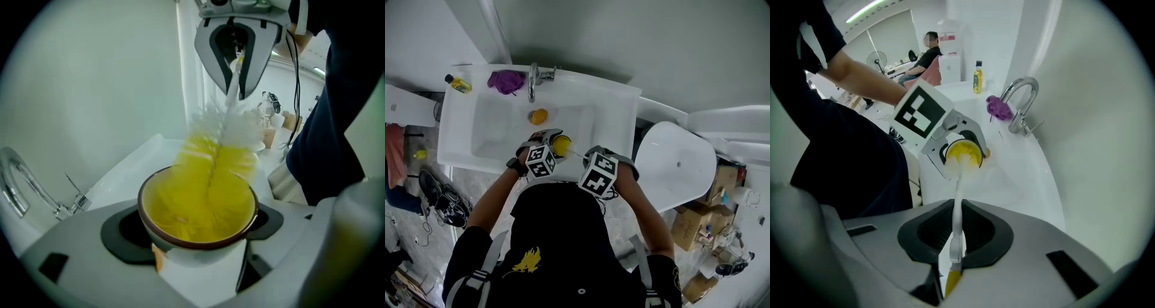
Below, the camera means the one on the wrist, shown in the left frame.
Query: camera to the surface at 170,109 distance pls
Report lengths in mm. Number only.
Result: 804
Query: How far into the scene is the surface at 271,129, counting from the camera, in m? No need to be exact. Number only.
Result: 1.51
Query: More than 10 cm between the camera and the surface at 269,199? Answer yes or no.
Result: yes
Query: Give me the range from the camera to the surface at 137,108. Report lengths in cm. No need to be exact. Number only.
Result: 46
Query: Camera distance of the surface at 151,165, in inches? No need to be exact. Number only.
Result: 14
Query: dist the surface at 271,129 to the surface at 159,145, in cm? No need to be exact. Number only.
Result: 210
